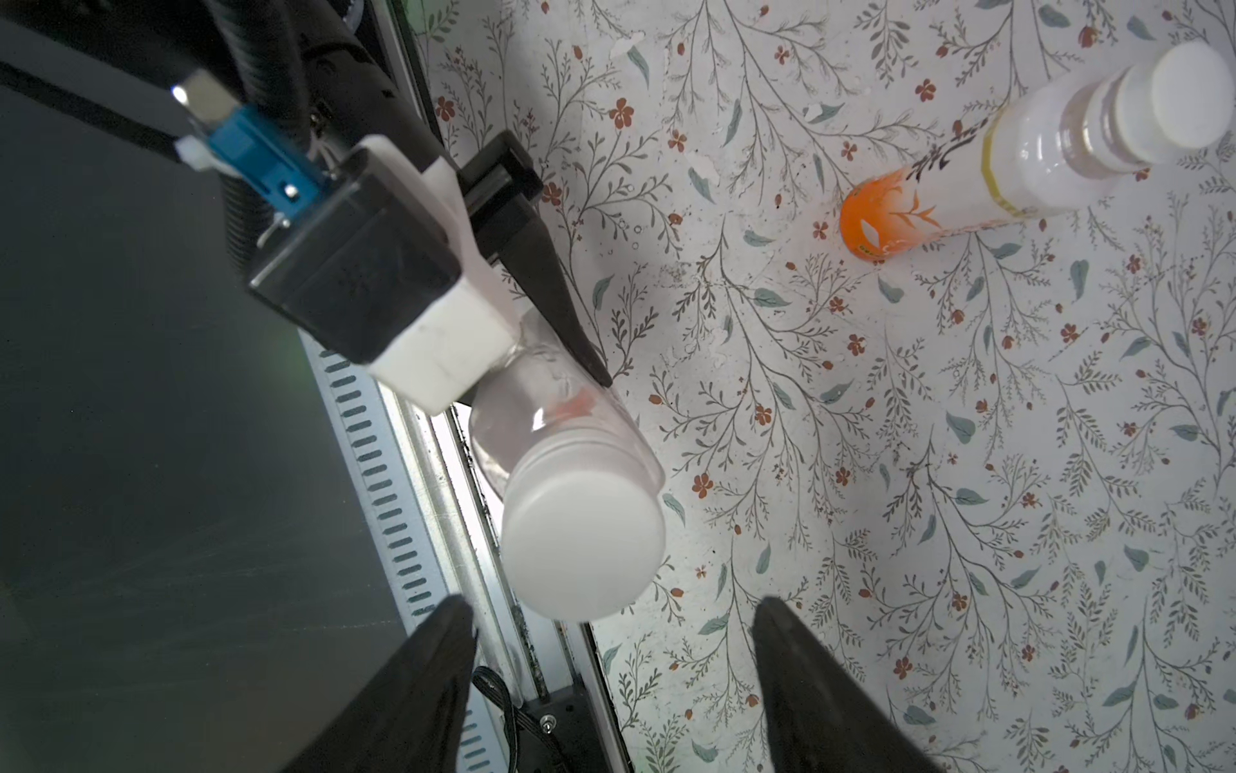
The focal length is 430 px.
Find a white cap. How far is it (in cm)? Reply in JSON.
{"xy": [581, 513], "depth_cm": 9.7}
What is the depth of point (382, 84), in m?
0.159
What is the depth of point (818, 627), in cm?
38.1
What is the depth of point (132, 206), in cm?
29.9
